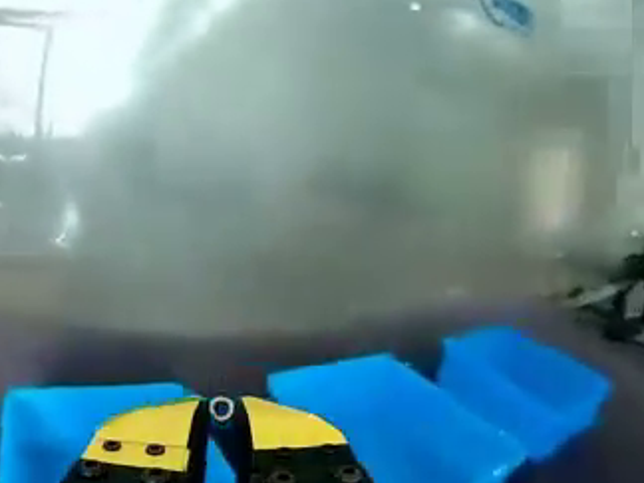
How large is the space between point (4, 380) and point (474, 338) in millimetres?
466

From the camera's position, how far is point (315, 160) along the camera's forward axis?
0.49 metres

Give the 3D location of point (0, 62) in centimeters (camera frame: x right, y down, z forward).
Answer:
(-31.0, -18.1, 30.3)

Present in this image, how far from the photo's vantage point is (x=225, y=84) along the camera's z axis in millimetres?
421

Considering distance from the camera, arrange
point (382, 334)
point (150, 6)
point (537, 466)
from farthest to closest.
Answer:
1. point (382, 334)
2. point (150, 6)
3. point (537, 466)

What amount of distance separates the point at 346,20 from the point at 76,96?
0.33 meters

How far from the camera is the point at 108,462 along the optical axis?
72mm

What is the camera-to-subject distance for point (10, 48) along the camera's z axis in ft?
1.00

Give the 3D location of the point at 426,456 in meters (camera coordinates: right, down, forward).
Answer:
(0.086, 0.159, 0.284)

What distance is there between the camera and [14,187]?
1.136 feet

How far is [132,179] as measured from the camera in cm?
40.3

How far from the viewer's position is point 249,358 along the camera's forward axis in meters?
0.44

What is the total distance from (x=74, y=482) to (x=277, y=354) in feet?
1.34

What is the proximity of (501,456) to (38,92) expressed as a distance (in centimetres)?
50.0

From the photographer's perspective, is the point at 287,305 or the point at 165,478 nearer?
the point at 165,478

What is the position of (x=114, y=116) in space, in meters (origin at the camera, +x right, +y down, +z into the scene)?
(-0.206, -0.128, 0.377)

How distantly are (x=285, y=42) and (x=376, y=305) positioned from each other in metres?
0.37

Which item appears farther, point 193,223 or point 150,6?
point 193,223

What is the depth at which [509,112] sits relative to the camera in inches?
25.64

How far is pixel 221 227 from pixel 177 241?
5.1 centimetres

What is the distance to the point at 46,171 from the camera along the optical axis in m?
0.36

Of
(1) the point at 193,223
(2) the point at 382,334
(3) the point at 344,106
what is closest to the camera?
(1) the point at 193,223

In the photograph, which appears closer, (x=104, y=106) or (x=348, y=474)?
(x=348, y=474)
